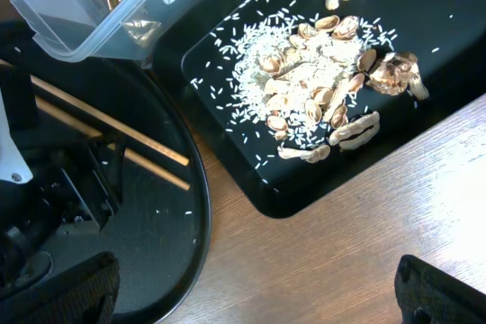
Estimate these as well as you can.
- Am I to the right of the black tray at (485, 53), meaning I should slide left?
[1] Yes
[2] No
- 2
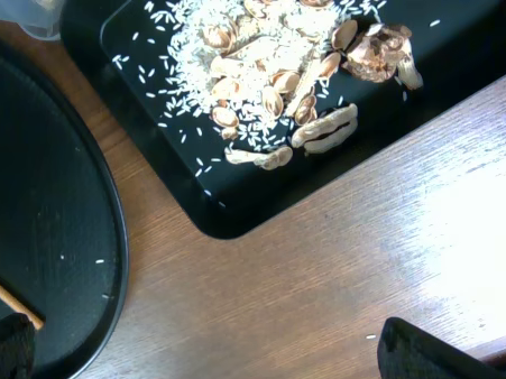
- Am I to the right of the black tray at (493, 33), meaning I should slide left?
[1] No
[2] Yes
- 1
